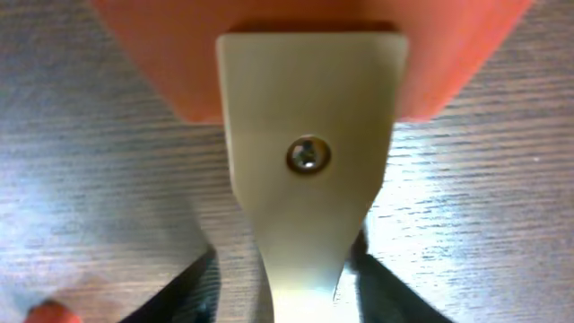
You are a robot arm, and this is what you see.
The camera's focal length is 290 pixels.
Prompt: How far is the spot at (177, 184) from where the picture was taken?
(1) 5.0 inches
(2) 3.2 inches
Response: 2

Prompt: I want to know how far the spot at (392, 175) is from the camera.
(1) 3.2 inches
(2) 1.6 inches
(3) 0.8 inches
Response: 1

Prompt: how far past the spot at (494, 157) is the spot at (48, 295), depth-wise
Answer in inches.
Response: 0.8 inches

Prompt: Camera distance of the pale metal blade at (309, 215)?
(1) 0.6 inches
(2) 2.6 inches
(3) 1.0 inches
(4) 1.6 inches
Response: 2

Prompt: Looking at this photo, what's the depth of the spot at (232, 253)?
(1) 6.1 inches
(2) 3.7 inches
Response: 2

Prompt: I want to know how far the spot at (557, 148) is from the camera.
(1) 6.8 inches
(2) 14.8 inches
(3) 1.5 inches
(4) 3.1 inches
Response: 4

